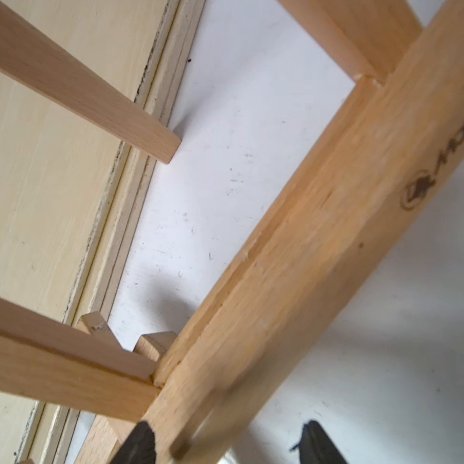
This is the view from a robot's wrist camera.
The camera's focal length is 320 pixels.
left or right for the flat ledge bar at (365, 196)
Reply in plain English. Looks like right.
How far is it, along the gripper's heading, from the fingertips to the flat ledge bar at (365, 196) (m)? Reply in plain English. It's 0.023 meters.
